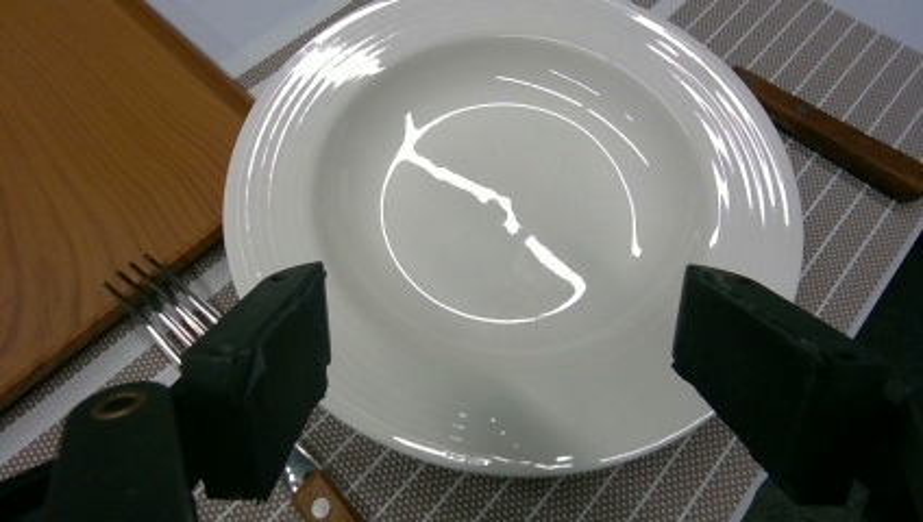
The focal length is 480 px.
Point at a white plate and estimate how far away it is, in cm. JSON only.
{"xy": [510, 153], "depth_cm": 21.2}
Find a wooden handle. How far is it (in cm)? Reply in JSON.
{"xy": [874, 162], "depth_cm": 20.9}
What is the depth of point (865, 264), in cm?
20.2
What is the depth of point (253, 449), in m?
0.07
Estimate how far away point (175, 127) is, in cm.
22.2
